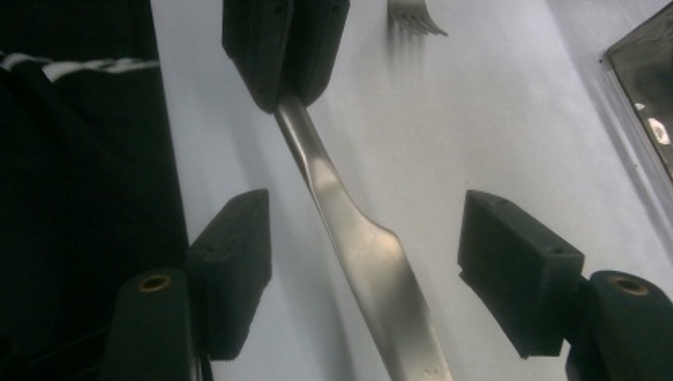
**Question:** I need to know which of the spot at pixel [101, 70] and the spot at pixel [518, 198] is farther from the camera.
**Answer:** the spot at pixel [101, 70]

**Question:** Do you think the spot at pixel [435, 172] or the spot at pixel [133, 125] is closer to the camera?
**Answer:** the spot at pixel [435, 172]

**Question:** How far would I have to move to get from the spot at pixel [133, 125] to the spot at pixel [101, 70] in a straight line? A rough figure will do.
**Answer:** roughly 2 in

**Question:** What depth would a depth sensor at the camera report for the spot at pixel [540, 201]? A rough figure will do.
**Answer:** roughly 7 in

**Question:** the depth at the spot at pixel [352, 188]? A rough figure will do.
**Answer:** roughly 7 in

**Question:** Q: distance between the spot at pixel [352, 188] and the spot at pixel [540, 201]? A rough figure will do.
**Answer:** roughly 4 in

